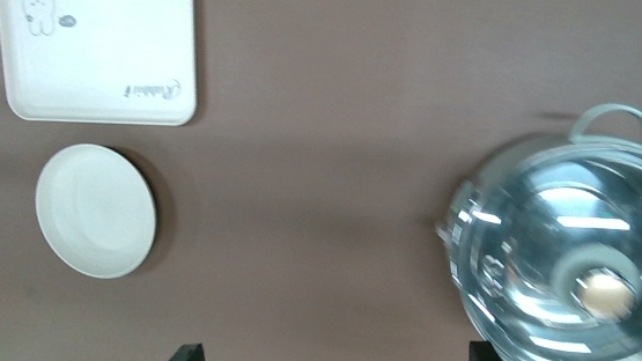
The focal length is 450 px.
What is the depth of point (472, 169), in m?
0.555
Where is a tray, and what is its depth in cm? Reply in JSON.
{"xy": [97, 37], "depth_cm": 62.5}
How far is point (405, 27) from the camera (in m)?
0.542
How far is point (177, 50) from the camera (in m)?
0.605
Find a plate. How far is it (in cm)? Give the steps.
Location: (95, 211)
Edge pixels: (96, 146), (96, 277)
Size in the image = 277 - 146 = 131 px
Real size ≈ 19.9 cm
Depth = focal length × real size / size in the image = 450 × 19.9 / 131 = 68.4 cm
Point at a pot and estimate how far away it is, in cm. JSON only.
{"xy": [573, 266], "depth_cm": 38.4}
